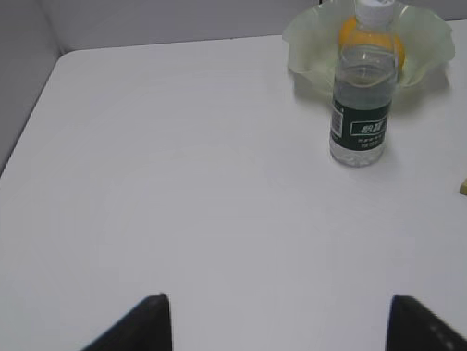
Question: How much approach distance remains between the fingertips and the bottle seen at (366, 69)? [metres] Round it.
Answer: 0.33

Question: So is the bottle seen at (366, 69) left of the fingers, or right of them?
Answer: right

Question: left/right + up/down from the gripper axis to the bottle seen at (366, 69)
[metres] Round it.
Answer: right 0.09 / up 0.04

